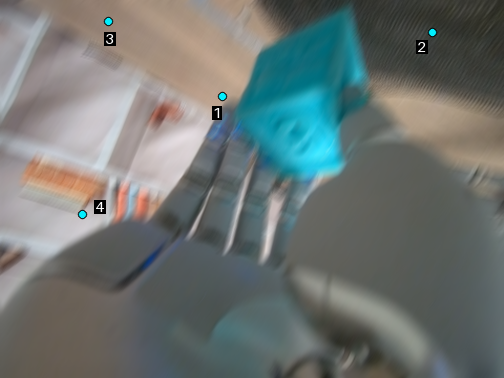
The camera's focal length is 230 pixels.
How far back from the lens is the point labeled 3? The point labeled 3 sits about 15.7 in away.
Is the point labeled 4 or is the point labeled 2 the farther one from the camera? The point labeled 4, by depth.
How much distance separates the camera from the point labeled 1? Estimated at 18.6 in.
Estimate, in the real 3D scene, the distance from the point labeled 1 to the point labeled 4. That's roughly 13.7 in.
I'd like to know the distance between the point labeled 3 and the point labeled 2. Approximately 18.1 in.
